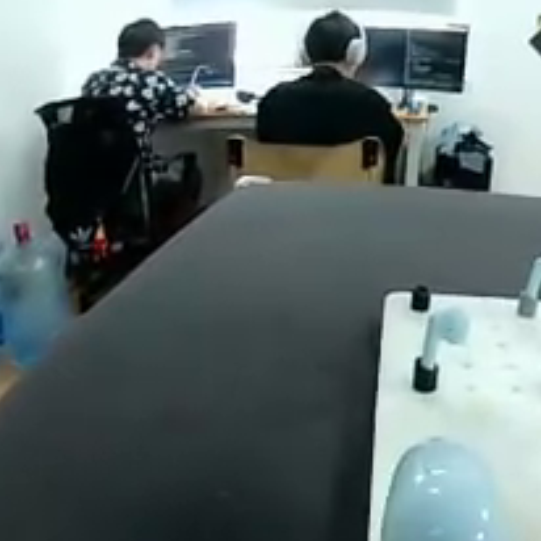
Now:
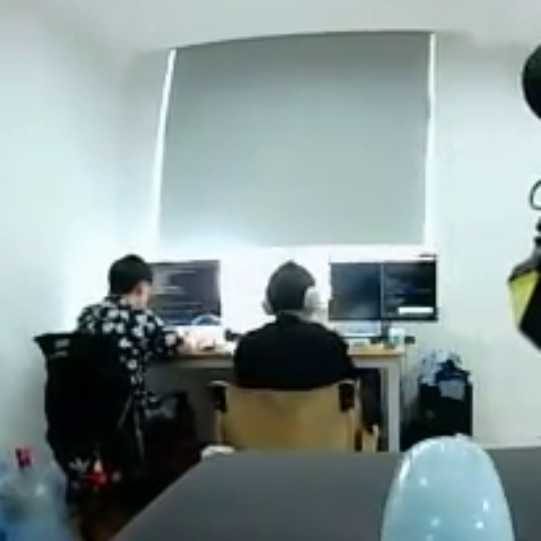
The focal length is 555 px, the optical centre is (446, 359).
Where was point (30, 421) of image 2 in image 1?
[29, 193]
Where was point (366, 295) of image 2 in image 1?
[389, 61]
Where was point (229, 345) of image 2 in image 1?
[244, 104]
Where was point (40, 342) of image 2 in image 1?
[42, 113]
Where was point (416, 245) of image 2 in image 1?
[446, 16]
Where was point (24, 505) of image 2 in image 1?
[22, 283]
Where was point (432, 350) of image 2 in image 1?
[453, 121]
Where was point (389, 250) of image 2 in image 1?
[418, 19]
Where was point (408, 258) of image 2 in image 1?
[437, 27]
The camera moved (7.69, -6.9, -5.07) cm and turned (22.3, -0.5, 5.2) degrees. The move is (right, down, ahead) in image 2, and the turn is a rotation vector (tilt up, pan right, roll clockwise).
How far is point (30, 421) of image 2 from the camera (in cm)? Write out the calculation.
Same point in image 1: (29, 193)
Lens distortion: too large to triangulate
Estimated depth ≈ 200.7 cm
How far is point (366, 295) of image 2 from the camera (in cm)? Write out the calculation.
Same point in image 1: (389, 61)
Lens distortion: too large to triangulate
Estimated depth ≈ 274.8 cm
